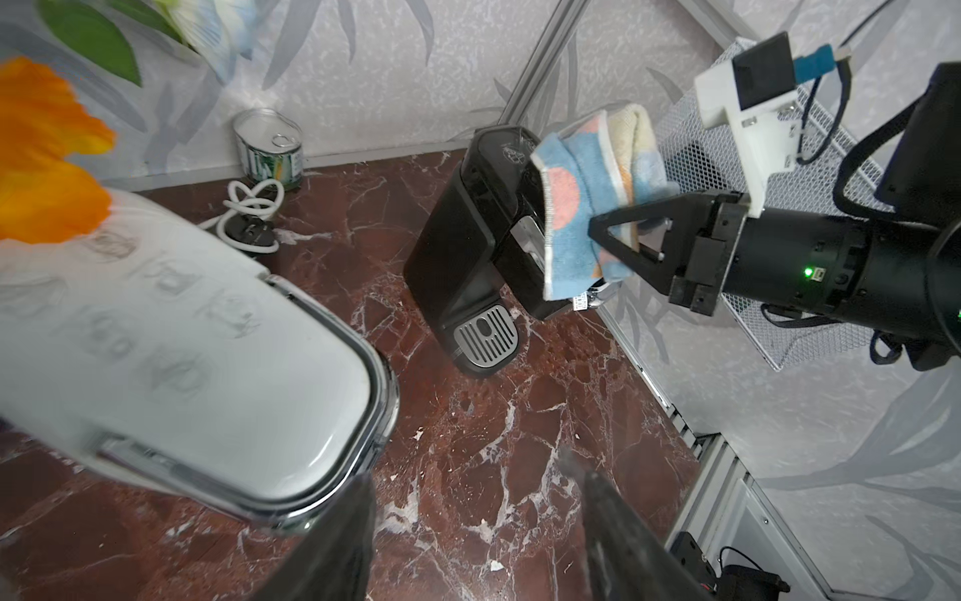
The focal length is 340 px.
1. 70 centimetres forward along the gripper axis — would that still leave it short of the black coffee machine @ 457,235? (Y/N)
N
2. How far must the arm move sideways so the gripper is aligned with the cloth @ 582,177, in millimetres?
Right by 83 millimetres
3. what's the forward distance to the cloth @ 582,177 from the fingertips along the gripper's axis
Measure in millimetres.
215 millimetres
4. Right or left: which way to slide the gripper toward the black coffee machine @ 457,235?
Left
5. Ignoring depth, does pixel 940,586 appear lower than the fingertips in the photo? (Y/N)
Y
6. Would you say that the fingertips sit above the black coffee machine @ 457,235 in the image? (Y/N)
N
